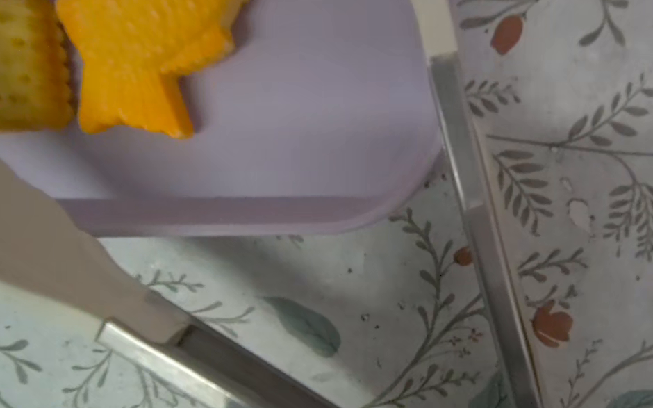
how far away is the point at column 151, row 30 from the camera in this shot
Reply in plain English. The range from the camera to the point at column 151, row 30 is 5.4 inches.
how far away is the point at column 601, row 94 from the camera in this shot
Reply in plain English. The range from the camera to the point at column 601, row 94 is 4.8 inches.
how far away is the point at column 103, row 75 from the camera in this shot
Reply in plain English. The range from the camera to the point at column 103, row 75 is 5.7 inches.
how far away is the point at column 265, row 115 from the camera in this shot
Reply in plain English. The range from the camera to the point at column 265, row 115 is 5.8 inches.
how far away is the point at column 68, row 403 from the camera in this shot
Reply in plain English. The range from the camera to the point at column 68, row 403 is 6.5 inches.
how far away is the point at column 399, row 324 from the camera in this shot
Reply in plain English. The range from the camera to the point at column 399, row 324 is 5.5 inches.
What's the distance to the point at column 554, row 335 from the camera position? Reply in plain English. The distance between the lens and the point at column 554, row 335 is 5.0 inches.
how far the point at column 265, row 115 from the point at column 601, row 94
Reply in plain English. A string stretched from the point at column 265, row 115 to the point at column 601, row 94 would measure 3.8 inches.
